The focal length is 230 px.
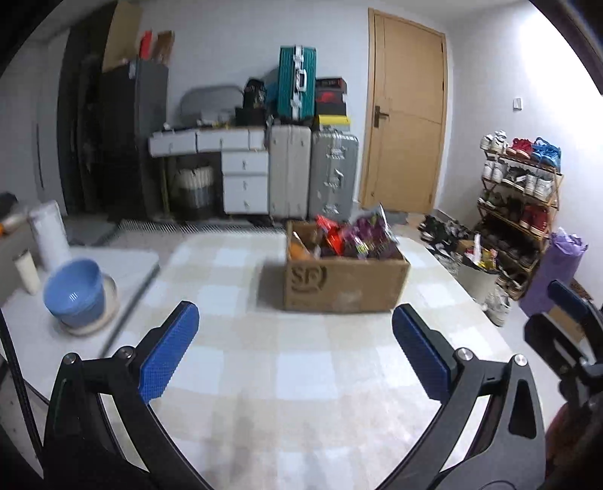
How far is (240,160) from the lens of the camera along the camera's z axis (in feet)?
6.346

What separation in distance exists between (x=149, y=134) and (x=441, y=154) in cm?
347.6

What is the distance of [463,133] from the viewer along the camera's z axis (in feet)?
7.361

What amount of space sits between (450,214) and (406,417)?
3247 mm

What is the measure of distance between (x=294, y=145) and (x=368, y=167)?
1.122 meters

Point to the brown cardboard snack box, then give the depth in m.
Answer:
[344,280], 0.436 m

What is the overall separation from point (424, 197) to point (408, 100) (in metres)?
1.321

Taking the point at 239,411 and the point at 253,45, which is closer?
the point at 239,411

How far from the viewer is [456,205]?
259.5 cm

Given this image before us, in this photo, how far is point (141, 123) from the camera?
5.114 feet

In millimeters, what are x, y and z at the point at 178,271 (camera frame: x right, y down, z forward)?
(-325, 89, 556)

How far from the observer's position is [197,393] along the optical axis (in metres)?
0.266

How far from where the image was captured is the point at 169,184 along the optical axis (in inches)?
82.12

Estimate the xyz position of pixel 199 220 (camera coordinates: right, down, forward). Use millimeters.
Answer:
(-976, -174, 2125)

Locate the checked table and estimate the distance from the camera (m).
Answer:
[294,377], 0.312 m

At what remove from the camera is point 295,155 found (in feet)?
6.420

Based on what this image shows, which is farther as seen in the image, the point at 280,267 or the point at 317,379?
the point at 280,267

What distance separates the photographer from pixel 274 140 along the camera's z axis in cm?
187.6
